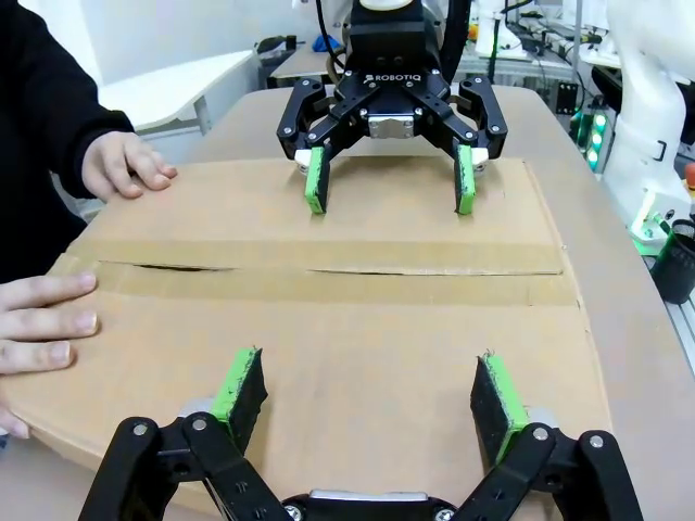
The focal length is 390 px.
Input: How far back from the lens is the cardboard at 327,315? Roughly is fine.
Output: 0.20 m
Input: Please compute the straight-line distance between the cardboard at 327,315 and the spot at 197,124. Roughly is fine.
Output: 1.03 m
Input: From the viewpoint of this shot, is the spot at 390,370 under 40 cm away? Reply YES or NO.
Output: YES
